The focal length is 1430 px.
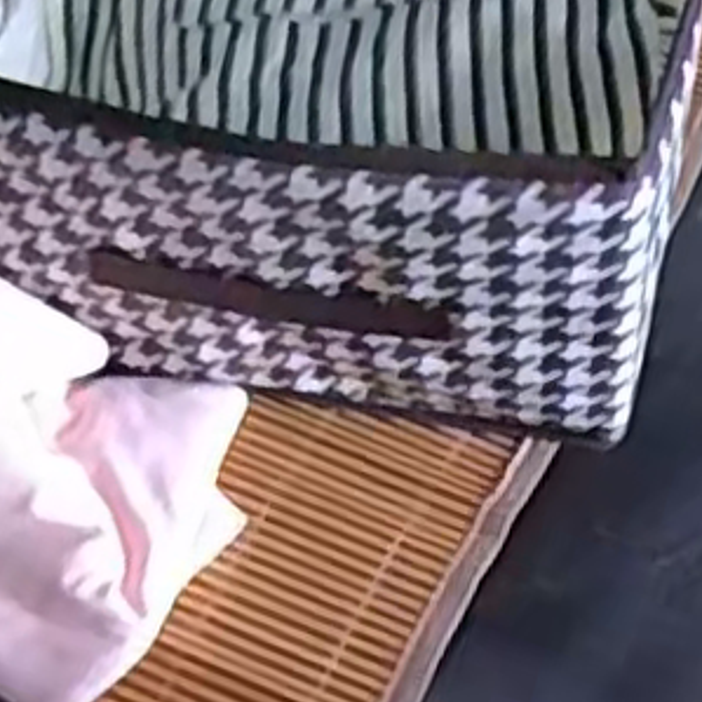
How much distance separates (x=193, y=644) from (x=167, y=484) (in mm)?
66

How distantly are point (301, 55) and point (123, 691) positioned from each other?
0.848 feet

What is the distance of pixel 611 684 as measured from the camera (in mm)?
1044

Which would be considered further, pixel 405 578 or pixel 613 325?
pixel 405 578

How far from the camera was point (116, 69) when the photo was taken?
2.026 ft

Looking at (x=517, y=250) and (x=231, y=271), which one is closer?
(x=517, y=250)

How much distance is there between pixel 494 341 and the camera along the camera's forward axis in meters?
0.570

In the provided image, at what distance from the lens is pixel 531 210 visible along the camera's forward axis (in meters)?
0.488

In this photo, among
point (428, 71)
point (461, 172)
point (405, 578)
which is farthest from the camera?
point (405, 578)

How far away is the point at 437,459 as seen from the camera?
0.646m

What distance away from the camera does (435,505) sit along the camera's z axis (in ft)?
2.084

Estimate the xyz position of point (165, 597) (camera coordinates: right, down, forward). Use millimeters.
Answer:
(-72, 97, 584)

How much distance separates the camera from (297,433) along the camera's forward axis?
2.134 ft

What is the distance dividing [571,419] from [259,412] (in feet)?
0.464

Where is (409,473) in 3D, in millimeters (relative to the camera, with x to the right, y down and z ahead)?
(27, 54, 645)

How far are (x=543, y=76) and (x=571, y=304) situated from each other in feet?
0.284

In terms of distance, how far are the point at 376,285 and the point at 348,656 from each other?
15.5cm

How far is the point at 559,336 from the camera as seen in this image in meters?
0.561

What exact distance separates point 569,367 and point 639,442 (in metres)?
0.537

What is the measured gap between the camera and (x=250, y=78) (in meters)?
0.567

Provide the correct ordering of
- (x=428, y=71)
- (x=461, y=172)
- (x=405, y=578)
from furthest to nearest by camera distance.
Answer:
(x=405, y=578) → (x=428, y=71) → (x=461, y=172)

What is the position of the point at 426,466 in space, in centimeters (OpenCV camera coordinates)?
(3.4, 5.1, 64.5)

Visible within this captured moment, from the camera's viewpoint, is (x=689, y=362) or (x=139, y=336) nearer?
(x=139, y=336)
